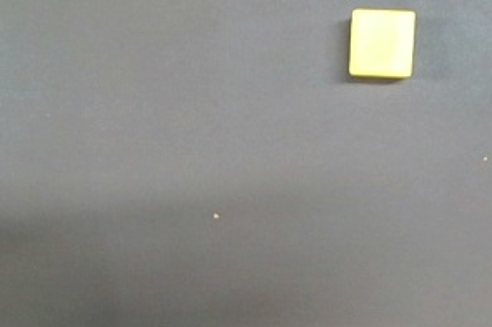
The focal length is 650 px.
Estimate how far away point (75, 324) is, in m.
0.616
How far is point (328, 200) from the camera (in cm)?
58.1
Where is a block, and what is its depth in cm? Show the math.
Location: (383, 43)
Edge pixels: (382, 9), (382, 80)
Size in pixels = 80 - 9 = 71 px
Real size ≈ 5.4 cm
Distance = focal length · real size / size in pixels = 650 · 5.4 / 71 = 49.4 cm
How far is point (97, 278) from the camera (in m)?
0.605
